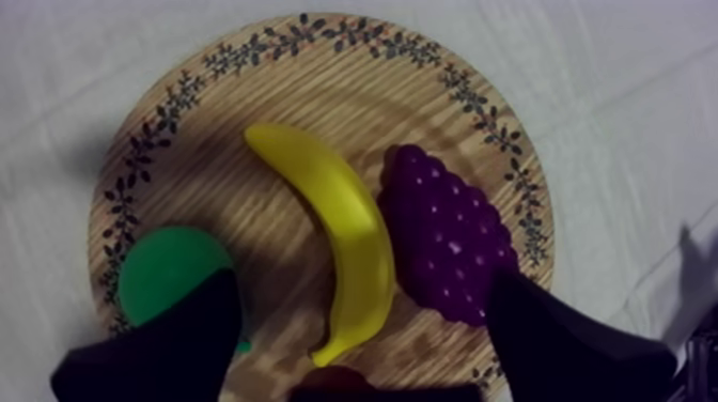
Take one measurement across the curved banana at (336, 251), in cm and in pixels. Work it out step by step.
True span ~ 13.9 cm
Edges: (300, 129), (364, 341)
Span in the image = sqrt((364 - 300)**2 + (341 - 129)**2) = 221 px
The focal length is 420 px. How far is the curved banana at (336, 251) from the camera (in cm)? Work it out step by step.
Depth = focal length * true span / span in the image = 420 * 13.9 / 221 = 26.4 cm
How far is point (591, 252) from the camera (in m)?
0.307
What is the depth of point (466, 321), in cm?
25.3
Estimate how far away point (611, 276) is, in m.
0.313
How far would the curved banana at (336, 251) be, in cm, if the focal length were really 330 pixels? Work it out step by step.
Depth = focal length * true span / span in the image = 330 * 13.9 / 221 = 20.8 cm
